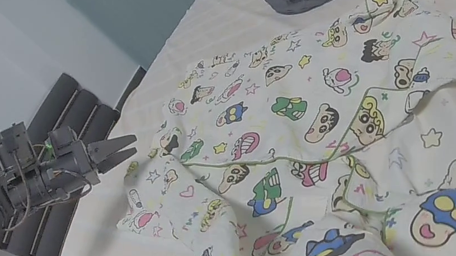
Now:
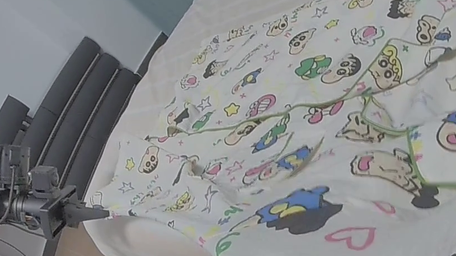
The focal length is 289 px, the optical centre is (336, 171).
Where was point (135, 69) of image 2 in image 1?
[113, 105]
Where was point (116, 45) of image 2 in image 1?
[94, 82]
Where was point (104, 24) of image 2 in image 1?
[83, 60]
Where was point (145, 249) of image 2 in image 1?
out of view
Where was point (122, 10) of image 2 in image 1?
[100, 45]
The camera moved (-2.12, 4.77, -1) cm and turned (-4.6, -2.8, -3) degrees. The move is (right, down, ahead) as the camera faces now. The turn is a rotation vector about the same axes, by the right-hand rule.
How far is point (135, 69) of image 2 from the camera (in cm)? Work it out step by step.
Match in image 1: (113, 105)
Lens distortion: too large to triangulate
Depth: about 191.1 cm
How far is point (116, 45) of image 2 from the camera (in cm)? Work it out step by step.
Match in image 1: (94, 82)
Lens distortion: too large to triangulate
Depth: about 172.4 cm
